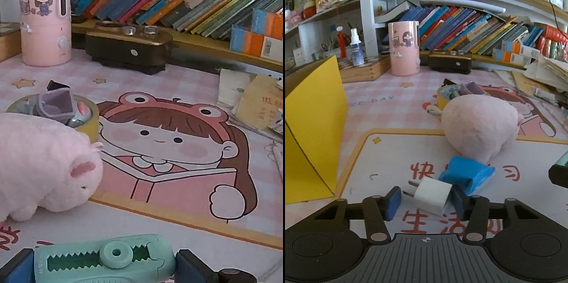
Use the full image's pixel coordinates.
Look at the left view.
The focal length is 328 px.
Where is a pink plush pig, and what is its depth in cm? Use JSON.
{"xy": [29, 168], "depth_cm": 20.8}
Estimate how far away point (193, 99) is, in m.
0.42
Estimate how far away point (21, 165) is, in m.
0.21
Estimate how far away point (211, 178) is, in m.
0.29
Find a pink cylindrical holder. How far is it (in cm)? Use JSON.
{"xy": [44, 19], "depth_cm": 45.1}
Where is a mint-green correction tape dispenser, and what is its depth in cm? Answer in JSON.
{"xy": [103, 270], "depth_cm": 13.2}
